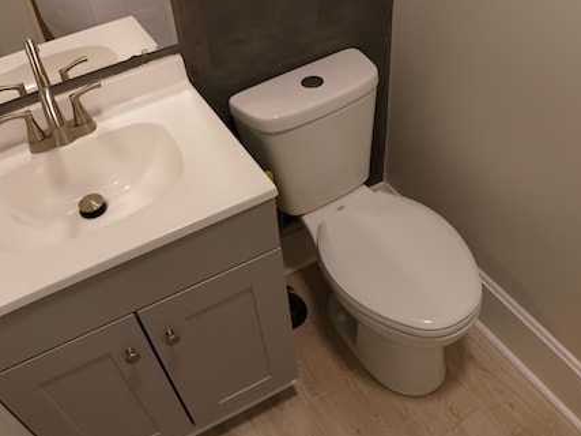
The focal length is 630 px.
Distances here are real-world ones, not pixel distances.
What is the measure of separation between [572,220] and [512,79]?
13.5 inches

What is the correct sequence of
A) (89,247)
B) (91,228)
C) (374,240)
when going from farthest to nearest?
(374,240) → (91,228) → (89,247)

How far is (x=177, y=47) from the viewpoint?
1.42 meters

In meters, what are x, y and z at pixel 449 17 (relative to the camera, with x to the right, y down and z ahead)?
(0.38, -0.48, 1.47)

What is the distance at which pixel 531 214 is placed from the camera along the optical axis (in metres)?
1.49

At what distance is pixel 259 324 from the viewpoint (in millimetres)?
1460

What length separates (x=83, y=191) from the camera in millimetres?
1377

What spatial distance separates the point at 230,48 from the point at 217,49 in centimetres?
3

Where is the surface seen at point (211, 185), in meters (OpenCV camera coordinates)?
(-0.15, -0.06, 1.20)

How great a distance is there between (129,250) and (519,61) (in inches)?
35.1

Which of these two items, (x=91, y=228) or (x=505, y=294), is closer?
(x=91, y=228)

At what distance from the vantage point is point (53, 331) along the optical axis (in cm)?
115

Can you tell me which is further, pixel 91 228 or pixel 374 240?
pixel 374 240

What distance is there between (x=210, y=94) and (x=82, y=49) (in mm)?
318

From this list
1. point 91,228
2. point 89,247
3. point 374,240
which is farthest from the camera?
point 374,240

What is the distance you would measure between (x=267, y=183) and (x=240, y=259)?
7.2 inches

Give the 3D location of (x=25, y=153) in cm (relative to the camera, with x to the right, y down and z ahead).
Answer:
(-54, -13, 133)

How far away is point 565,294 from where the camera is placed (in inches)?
58.8

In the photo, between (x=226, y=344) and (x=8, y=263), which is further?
(x=226, y=344)

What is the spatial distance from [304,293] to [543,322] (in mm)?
738

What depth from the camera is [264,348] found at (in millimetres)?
1529

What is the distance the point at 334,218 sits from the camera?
1652 mm

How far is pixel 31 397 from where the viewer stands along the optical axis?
4.06 ft
